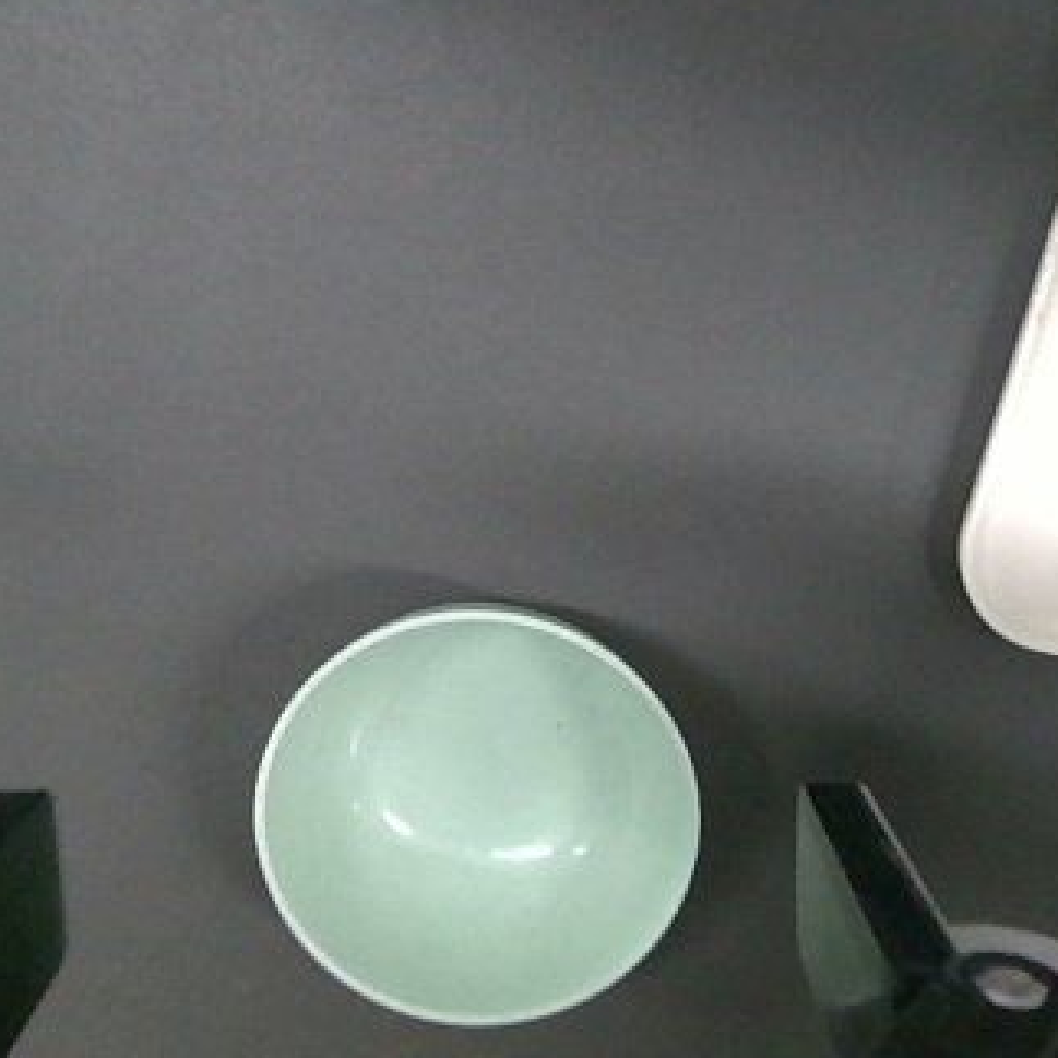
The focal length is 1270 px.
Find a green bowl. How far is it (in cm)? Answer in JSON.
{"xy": [476, 813], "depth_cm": 42.5}
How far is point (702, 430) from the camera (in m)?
0.418
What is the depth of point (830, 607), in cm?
42.6
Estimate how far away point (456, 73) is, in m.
0.402
